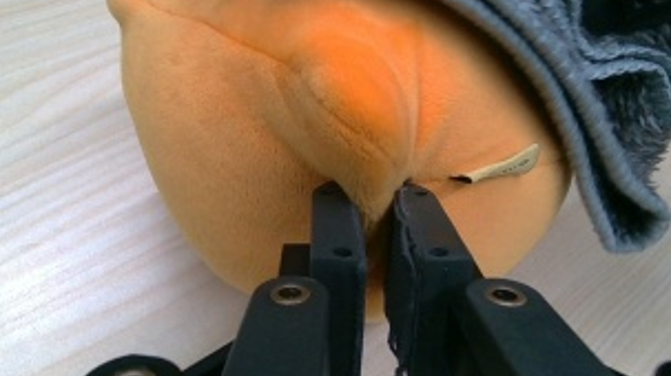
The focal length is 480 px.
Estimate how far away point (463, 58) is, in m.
0.119
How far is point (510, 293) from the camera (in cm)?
7.2
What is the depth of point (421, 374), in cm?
8.0
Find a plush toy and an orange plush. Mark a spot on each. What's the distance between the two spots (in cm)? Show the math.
Plush toy: at (377, 58), depth: about 10.8 cm
Orange plush: at (308, 78), depth: about 8.9 cm
Gap in the image plane: about 1.7 cm
Depth gap = 10.8 - 8.9 = 1.9 cm
Total distance = sqrt(gap in the image plane^2 + depth gap^2) = sqrt(1.7^2 + 1.9^2) = 2.5 cm
